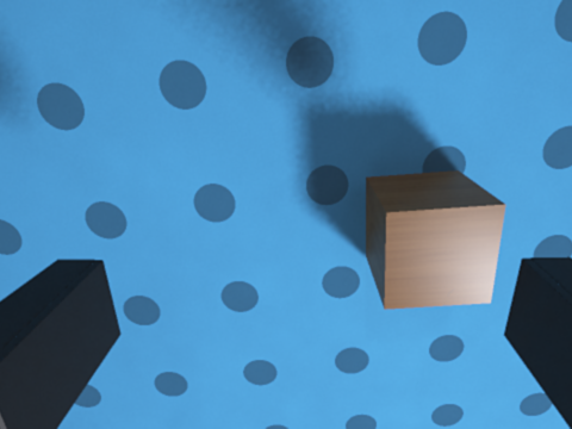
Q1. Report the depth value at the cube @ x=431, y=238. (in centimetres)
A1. 11.7 cm

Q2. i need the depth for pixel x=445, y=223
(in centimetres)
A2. 11.5 cm

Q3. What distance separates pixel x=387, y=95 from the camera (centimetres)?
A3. 13.5 cm

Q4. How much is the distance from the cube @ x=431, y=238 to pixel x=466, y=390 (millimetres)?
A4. 118 mm

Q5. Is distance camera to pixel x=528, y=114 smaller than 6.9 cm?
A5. No

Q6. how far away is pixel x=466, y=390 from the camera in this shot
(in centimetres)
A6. 18.9 cm

